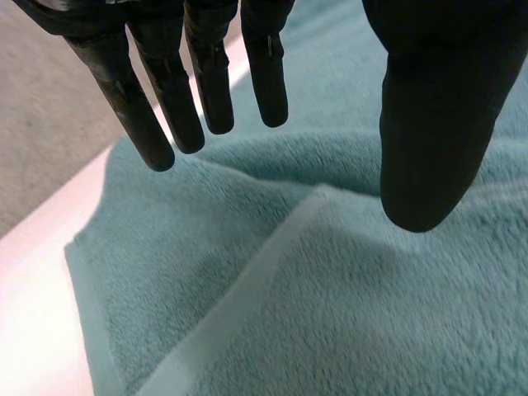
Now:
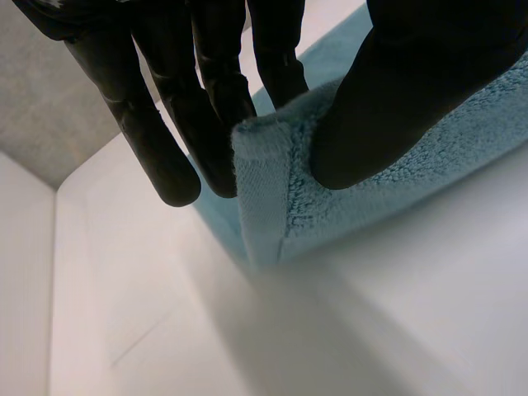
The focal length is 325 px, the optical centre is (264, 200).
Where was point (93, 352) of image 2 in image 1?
out of view
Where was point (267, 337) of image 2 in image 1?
out of view
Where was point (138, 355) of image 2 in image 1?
out of view
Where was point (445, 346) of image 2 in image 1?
out of view
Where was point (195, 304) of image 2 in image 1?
out of view
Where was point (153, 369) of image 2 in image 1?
out of view
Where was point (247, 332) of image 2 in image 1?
out of view
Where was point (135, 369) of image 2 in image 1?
out of view
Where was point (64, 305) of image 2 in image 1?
out of view
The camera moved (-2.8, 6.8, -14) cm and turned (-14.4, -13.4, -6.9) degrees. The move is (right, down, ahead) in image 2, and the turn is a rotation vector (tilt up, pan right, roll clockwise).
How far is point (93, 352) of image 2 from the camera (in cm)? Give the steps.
Same point in image 1: out of view, so can't triangulate
Estimated depth ≈ 34.5 cm
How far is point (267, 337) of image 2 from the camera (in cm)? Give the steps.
Same point in image 1: out of view, so can't triangulate
Estimated depth ≈ 26.9 cm
